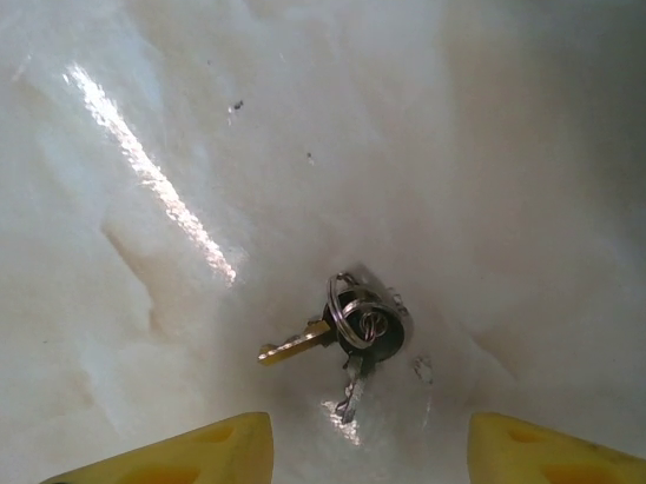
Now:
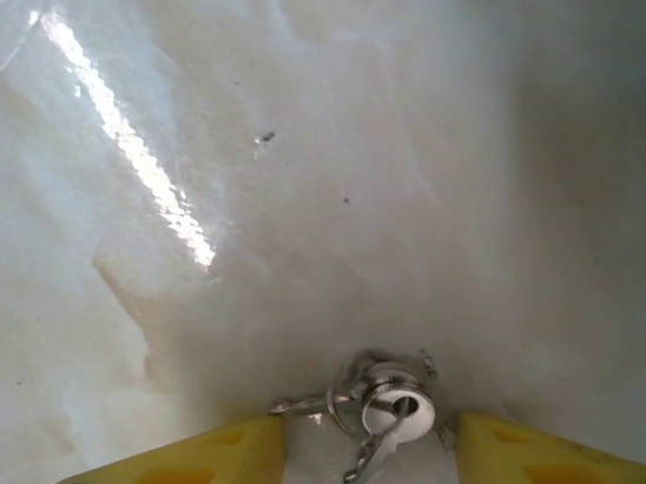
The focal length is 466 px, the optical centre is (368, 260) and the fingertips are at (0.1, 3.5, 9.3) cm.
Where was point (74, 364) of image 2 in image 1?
[90, 321]
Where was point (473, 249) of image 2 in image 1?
[424, 190]
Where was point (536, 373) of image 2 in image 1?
[498, 305]
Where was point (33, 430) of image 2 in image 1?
[57, 385]
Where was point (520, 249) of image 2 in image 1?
[466, 187]
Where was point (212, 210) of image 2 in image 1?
[198, 174]
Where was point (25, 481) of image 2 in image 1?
[53, 434]
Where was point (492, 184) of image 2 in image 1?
[434, 130]
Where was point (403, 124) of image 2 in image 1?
[351, 84]
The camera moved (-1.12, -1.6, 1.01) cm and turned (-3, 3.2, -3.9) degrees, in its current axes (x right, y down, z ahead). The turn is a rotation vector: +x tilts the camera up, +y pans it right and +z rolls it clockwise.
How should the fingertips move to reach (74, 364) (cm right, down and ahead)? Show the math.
Same point in image 1: (90, 321)
Lens distortion: small
Corrected for the turn = (90, 321) rotated by (3, -3.2, 3.9) degrees = (52, 278)
Parallax in y = 278 − 364 = -86 px
Pixels from centre = 278 − 260 = 18 px
Depth = (focal length × move down − pixels from centre × move ahead) ÷ parallax = (466 × (-1.6) − 18 × 1.01) ÷ (-86) = (-745.6 − 18.18) ÷ (-86) = -763.78 ÷ (-86) = 8.9 cm
Right of the camera = (x − centre x) × depth ÷ focal length = (74 − 368) × 8.9 ÷ 466 = -5.6 cm
Down from the camera = (y − centre y) × depth ÷ focal length = (364 − 260) × 8.9 ÷ 466 = 2.0 cm
Offset = (right, down, depth) − fingertips = (-5.6, 2.0, 8.9) − (0.1, 3.5, 9.3) = (-5.7, -1.5, -0.4) cm
Between the fingers? no
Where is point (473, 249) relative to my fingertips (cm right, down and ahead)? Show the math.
Same point in image 1: (424, 190)
Lens distortion: small
Corrected for the turn = (424, 190) rotated by (3, -3.2, 3.9) degrees = (404, 168)
Parallax in y = 168 − 249 = -81 px
Pixels from centre = 168 − 260 = -92 px
Depth = (focal length × move down − pixels from centre × move ahead) ÷ parallax = (466 × (-1.6) − (-92) × 1.01) ÷ (-81) = (-745.6 − (-92.92)) ÷ (-81) = -652.68 ÷ (-81) = 8.1 cm
Right of the camera = (x − centre x) × depth ÷ focal length = (473 − 368) × 8.1 ÷ 466 = 1.8 cm
Down from the camera = (y − centre y) × depth ÷ focal length = (249 − 260) × 8.1 ÷ 466 = -0.2 cm
Offset = (right, down, depth) − fingertips = (1.8, -0.2, 8.1) − (0.1, 3.5, 9.3) = (1.7, -3.7, -1.2) cm
Between the fingers? no
